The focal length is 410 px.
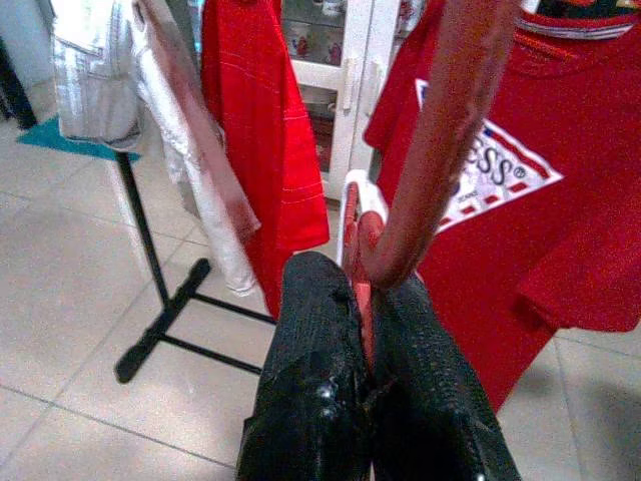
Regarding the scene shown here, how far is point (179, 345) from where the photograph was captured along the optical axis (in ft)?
3.295

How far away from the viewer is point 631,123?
0.371 metres

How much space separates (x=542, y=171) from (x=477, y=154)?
8.8 cm

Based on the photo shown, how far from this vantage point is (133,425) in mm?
868

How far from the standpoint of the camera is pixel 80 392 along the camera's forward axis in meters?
0.907

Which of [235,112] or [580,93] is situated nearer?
[580,93]

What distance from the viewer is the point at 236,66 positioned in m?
0.493

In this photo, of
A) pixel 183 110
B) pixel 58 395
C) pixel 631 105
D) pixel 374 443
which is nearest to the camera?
pixel 374 443

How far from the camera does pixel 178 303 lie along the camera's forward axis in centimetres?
106.6

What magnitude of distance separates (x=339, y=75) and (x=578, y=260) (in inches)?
34.77

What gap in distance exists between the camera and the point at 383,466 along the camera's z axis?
6.1 centimetres

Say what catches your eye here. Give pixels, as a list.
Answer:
- red hanger [440,141]

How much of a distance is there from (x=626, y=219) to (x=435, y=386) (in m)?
0.444

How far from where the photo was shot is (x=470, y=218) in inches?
21.97

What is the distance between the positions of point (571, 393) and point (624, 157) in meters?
0.863

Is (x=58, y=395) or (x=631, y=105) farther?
(x=58, y=395)

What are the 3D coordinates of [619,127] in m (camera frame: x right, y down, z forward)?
(0.288, -0.104, 0.380)

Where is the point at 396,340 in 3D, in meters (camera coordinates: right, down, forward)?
(0.012, 0.017, 0.065)
